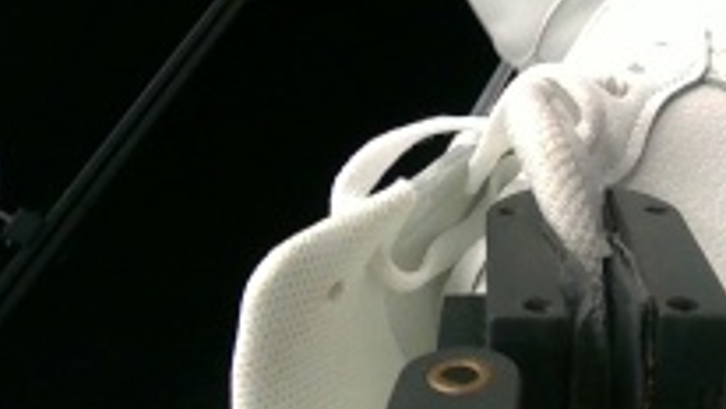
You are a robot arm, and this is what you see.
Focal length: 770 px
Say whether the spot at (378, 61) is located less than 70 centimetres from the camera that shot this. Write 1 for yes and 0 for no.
0

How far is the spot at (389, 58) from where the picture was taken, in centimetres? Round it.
approx. 139 centimetres

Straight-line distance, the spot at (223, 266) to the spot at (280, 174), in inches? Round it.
approx. 7 inches

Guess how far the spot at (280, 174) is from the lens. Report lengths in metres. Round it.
approx. 1.33 metres

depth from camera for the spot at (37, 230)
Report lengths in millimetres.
approx. 1197 millimetres

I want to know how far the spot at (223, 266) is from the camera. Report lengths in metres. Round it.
approx. 1.30 metres

